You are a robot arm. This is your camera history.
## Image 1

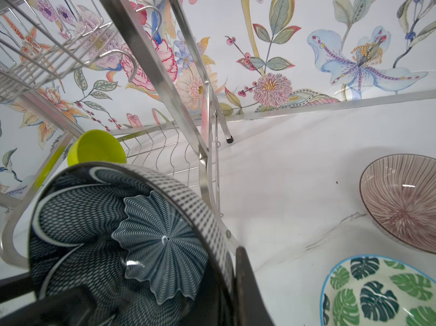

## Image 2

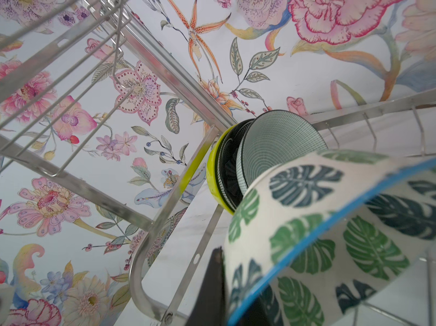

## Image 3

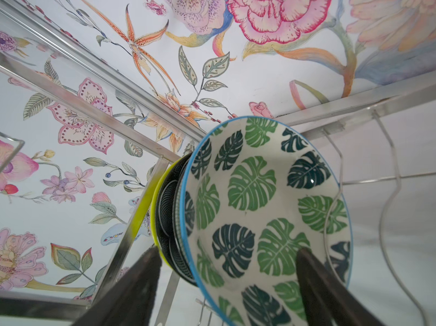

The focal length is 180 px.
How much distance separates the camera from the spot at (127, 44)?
15.0 in
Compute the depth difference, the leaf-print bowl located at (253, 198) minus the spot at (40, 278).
-11.2 in
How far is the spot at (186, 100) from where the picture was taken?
18.8 in
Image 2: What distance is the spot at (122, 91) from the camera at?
20.7 in
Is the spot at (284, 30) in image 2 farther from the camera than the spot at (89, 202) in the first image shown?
yes
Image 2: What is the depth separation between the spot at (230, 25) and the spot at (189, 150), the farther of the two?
10.8 in
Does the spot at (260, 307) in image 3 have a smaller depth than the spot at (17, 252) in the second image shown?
yes
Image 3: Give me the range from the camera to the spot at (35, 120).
17.2 in
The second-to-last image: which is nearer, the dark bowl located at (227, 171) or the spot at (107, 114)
the dark bowl located at (227, 171)
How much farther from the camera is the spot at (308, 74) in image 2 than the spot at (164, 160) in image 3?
3.5 in
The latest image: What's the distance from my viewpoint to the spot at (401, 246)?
5.4 in
